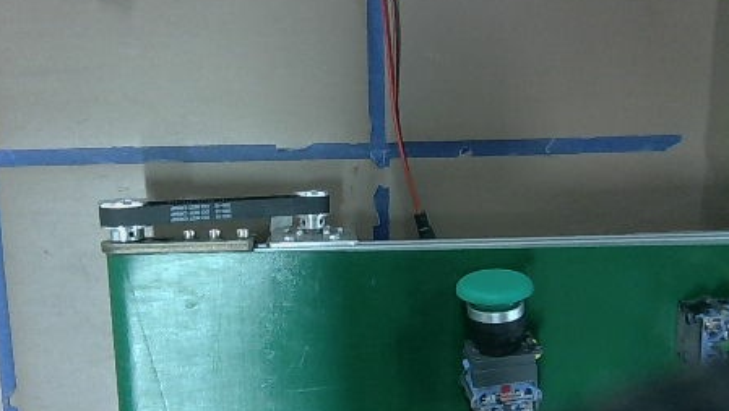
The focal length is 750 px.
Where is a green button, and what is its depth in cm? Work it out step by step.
Location: (486, 289)
Opposite edges: (457, 288), (533, 288)
Size in pixels = 533 - 457 = 76 px
Actual size: about 4.0 cm
Depth = focal length * actual size / size in pixels = 750 * 4.0 / 76 = 39.5 cm
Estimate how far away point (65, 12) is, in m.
0.445
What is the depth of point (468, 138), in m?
0.462
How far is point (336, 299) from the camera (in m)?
0.406
